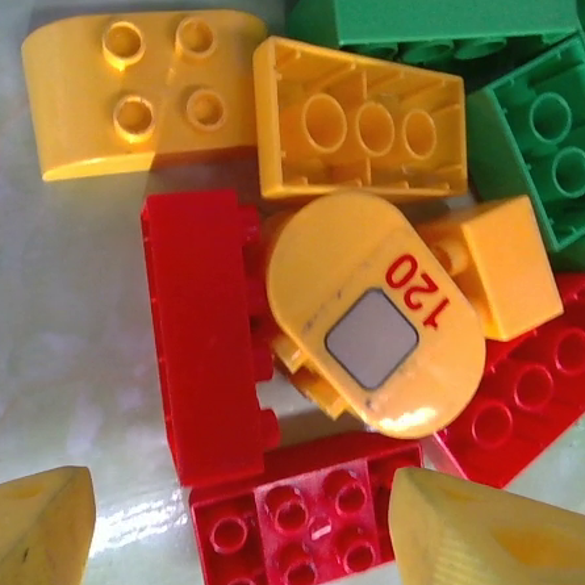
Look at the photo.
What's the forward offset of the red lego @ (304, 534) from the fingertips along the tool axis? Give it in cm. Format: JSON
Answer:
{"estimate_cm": 1.7}
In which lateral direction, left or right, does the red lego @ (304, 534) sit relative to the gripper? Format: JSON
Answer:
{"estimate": "right"}
